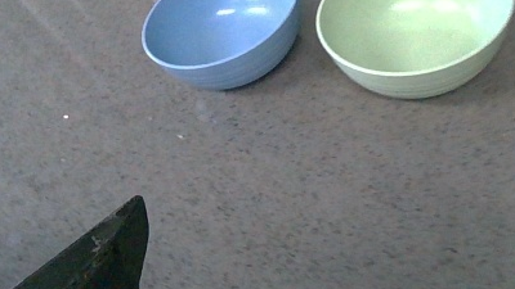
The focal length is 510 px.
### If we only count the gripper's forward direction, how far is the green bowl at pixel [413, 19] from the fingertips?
About 11.6 inches along the axis.

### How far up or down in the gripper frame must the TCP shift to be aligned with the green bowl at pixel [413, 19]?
Move 3.0 inches down.

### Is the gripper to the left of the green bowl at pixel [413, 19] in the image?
Yep.

